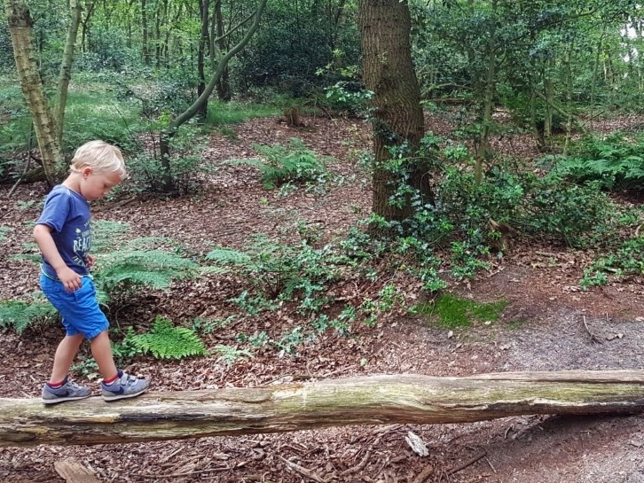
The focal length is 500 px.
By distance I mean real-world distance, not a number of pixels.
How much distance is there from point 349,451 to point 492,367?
1.44 meters

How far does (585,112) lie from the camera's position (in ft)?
44.7

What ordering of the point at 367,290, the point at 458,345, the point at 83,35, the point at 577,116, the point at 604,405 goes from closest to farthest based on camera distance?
the point at 604,405 < the point at 458,345 < the point at 367,290 < the point at 577,116 < the point at 83,35

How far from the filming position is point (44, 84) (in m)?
12.6

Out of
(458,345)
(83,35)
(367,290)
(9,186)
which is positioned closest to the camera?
(458,345)

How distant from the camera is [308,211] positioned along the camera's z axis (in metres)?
8.42

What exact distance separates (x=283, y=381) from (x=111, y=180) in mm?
2252

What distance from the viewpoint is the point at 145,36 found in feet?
78.4

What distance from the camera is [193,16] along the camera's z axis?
18206mm

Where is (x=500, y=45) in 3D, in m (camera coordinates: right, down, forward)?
(1.96, -2.15, 5.48)

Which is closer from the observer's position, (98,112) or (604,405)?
(604,405)

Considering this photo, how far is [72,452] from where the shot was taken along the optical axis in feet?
11.3

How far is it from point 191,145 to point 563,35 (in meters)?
6.92

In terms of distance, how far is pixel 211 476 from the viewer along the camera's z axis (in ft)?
10.5

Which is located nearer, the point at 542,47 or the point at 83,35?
the point at 542,47

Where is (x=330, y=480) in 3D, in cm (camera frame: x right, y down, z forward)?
(5, 150, 314)

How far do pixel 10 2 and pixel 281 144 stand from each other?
593cm

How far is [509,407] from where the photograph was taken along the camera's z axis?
10.2 ft

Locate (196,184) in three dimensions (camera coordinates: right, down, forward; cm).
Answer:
(-252, -114, 998)

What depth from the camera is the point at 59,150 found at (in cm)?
926

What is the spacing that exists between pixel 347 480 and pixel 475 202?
11.8 ft

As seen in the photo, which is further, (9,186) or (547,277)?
(9,186)

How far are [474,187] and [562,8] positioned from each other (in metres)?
2.02
